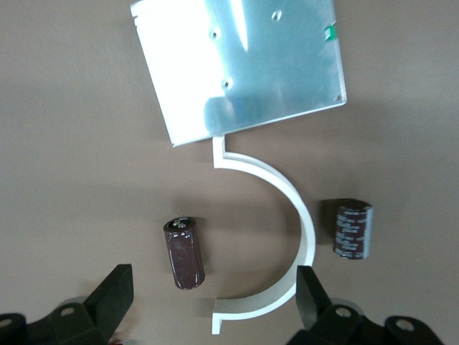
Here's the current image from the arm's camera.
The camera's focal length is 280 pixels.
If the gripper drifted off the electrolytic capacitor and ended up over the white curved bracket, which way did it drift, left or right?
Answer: right
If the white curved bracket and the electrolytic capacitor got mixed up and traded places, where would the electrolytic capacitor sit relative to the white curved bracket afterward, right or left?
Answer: right
